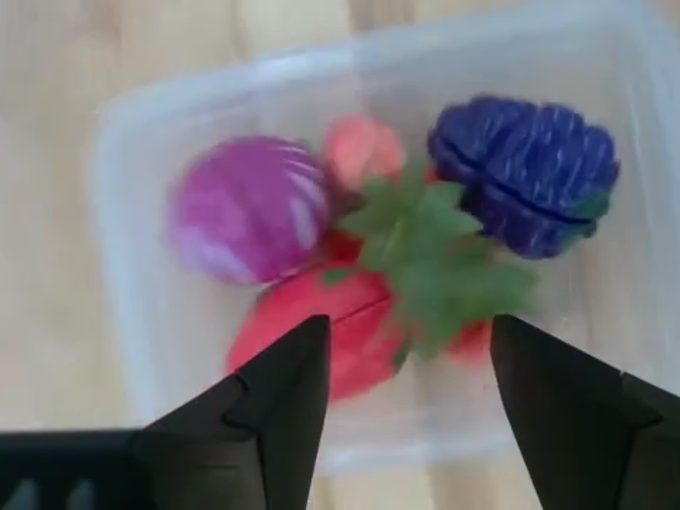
The z-distance from the camera to the tupperware at pixel column 122, row 284 is 0.201 m.
Relative to the camera, point column 43, row 74 sits at a depth of 0.204 m.
The camera is separated from point column 186, row 275 by 0.196 m.
A straight line from point column 271, row 116 to the tupperware at pixel column 122, row 284 would be 0.095 m long.
